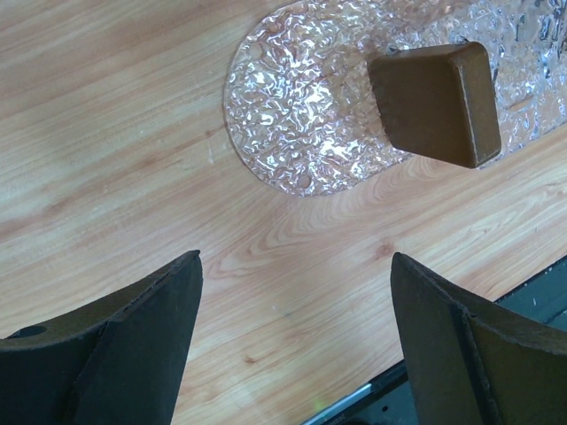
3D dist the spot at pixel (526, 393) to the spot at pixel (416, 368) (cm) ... 5.8
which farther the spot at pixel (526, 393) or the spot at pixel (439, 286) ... spot at pixel (439, 286)
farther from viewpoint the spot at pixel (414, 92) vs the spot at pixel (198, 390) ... spot at pixel (198, 390)
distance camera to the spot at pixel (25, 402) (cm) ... 5.7
